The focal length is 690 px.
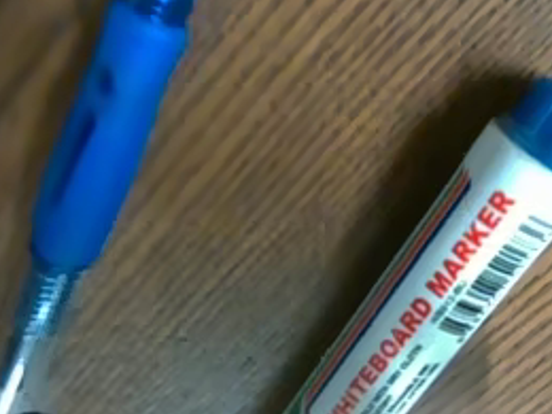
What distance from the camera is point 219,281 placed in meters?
0.114

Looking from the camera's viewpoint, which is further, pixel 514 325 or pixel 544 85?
pixel 514 325

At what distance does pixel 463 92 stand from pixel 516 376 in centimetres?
4.9

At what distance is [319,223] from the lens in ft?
0.351

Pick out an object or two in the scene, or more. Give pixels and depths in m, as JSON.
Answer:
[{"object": "pen", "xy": [98, 158], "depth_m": 0.097}, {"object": "marker", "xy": [415, 336], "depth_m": 0.094}]

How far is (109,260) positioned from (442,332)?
0.056 metres

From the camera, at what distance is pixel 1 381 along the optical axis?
0.122 m

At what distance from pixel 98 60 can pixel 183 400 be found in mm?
63

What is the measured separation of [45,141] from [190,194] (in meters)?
0.024

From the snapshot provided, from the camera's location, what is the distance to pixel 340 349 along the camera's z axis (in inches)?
4.04

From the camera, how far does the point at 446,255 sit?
0.089 meters

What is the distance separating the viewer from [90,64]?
0.095 meters

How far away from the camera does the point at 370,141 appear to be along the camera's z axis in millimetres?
100

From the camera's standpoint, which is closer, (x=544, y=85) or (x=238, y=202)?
(x=544, y=85)

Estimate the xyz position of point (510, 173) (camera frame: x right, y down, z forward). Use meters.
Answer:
(0.029, -0.004, 0.083)

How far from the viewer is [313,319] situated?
11.4 cm

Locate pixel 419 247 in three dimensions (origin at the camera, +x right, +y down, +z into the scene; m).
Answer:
(0.020, 0.005, 0.093)
